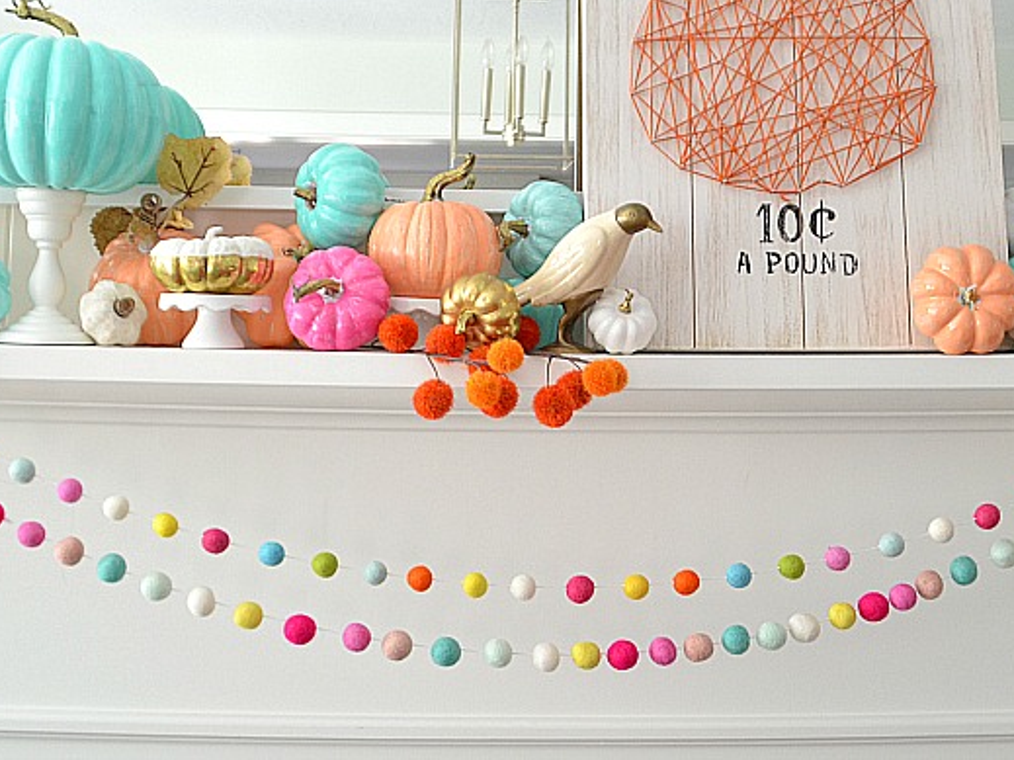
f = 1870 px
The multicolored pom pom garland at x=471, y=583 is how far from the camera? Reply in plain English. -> It's 1.8 m away.
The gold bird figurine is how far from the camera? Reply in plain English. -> Maybe 1.8 m.
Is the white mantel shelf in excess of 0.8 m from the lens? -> Yes
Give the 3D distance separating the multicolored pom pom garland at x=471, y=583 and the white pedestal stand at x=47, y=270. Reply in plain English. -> Roughly 0.5 m.
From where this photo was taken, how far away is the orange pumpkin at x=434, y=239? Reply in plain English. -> It's about 1.8 m away.
